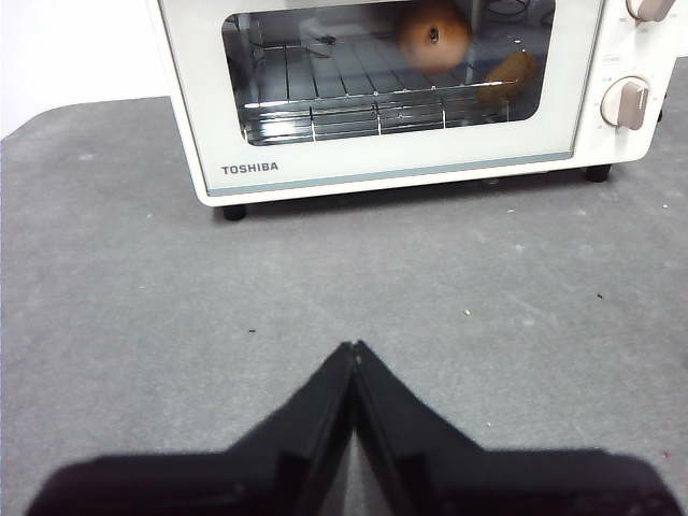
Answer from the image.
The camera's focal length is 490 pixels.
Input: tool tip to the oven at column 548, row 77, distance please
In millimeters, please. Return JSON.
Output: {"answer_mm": 315}
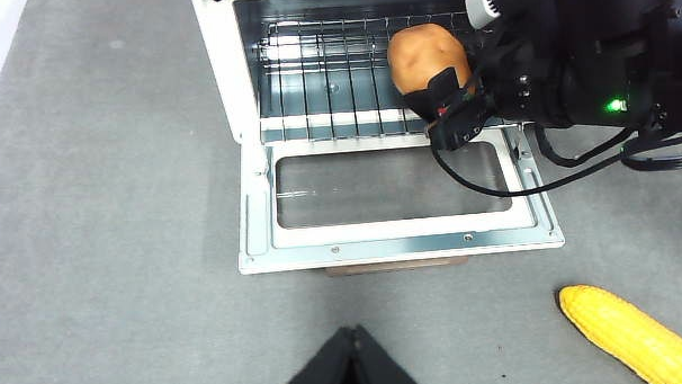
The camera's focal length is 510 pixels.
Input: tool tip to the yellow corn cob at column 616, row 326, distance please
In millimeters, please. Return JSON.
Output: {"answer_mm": 381}
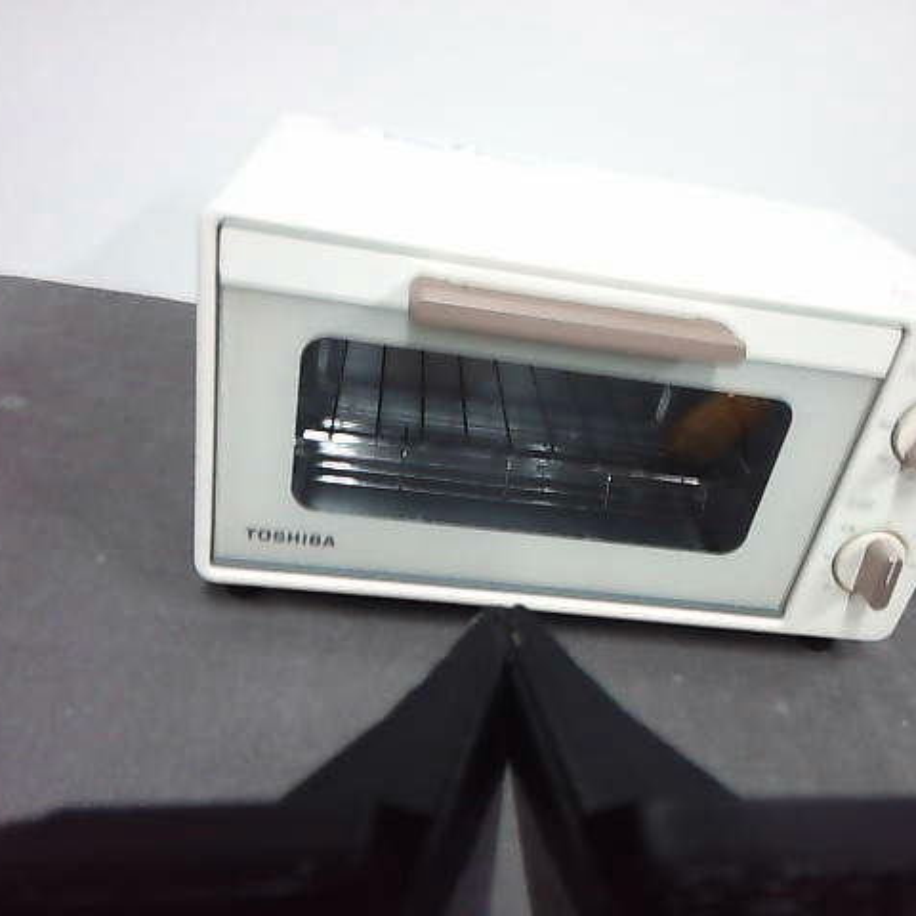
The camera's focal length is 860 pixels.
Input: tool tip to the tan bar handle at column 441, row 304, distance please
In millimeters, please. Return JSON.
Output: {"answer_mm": 231}
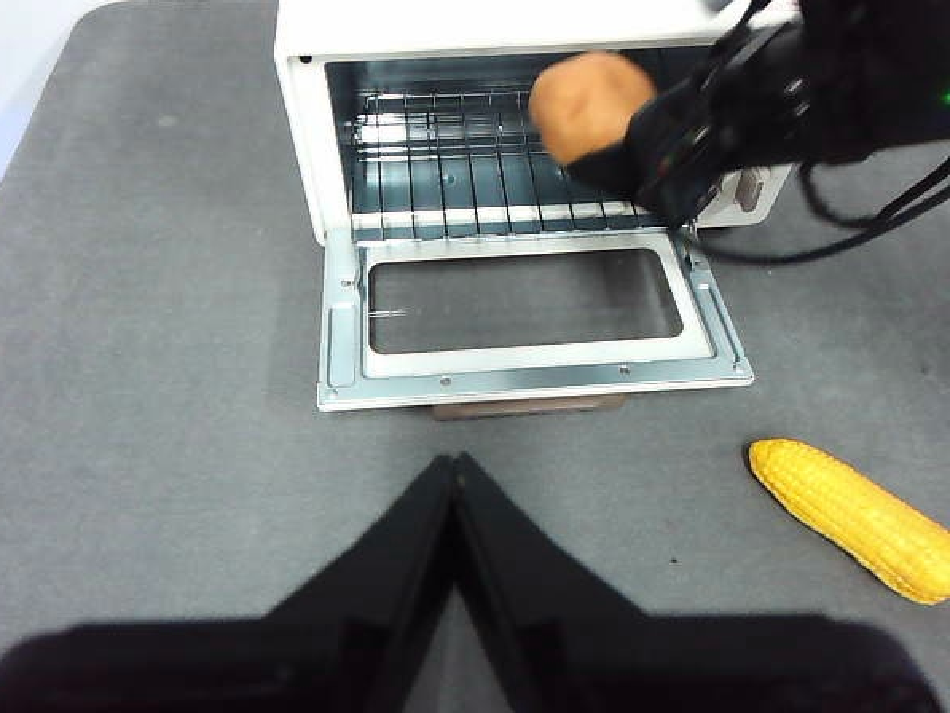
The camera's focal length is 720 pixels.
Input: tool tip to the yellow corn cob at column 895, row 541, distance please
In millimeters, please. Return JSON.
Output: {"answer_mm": 408}
